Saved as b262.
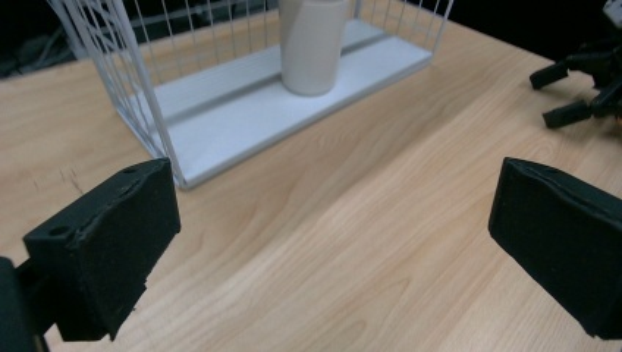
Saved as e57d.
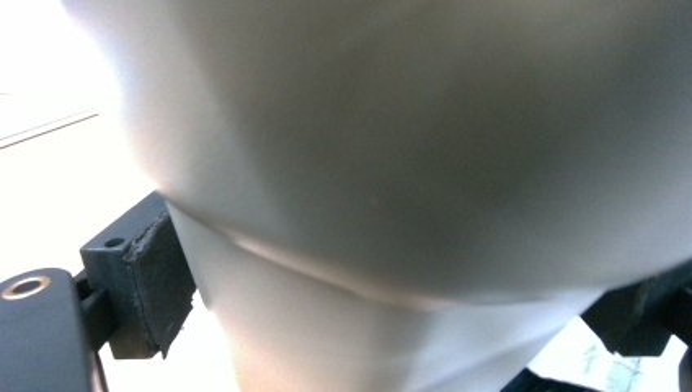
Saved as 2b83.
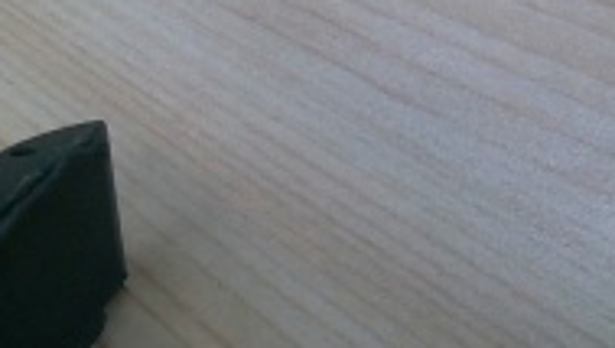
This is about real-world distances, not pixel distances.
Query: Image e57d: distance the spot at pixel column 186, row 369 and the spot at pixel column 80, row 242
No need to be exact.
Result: 10 cm
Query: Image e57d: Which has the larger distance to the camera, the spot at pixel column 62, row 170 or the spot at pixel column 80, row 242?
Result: the spot at pixel column 62, row 170
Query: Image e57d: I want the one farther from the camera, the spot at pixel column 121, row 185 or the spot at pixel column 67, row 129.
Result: the spot at pixel column 67, row 129
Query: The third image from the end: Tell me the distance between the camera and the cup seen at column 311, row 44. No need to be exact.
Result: 32 cm
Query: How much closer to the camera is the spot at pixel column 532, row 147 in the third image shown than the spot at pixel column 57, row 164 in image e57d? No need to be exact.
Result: 11 cm
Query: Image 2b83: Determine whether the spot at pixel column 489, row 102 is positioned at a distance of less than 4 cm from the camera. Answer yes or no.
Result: no
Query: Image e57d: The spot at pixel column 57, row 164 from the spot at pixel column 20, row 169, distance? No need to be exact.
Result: 2 cm
